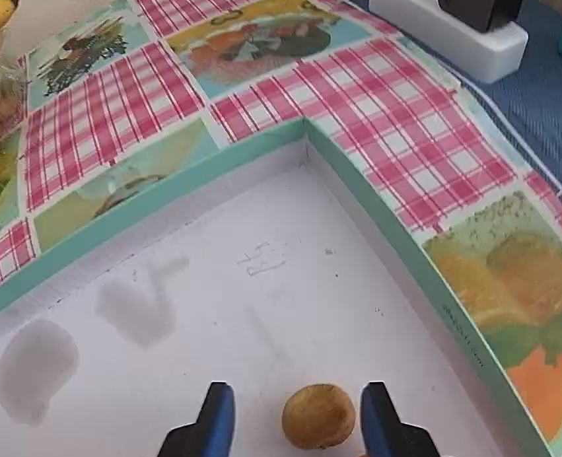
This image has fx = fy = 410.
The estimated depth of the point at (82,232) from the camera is 16.7 cm.
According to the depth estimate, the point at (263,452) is 13.7 cm from the camera.
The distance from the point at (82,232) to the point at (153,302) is 4.6 cm.
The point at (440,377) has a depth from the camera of 14.2 cm.
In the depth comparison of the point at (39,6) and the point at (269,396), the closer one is the point at (269,396).
